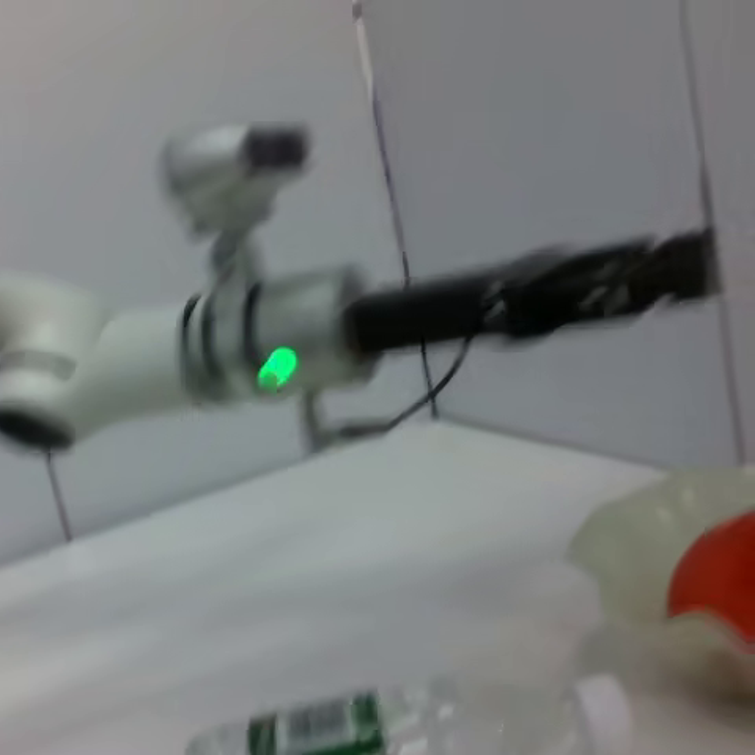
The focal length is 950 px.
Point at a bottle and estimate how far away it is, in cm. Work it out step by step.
Position in the image: (449, 716)
Edge pixels: (265, 715), (629, 715)
Apparent span = 629 - 265 = 364 px
True span: about 14.0 cm
Distance from the camera = focal length * true span / apparent span = 950 * 14.0 / 364 = 36.5 cm
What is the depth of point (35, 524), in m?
0.86
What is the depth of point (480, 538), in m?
0.67
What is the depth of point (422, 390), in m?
1.00
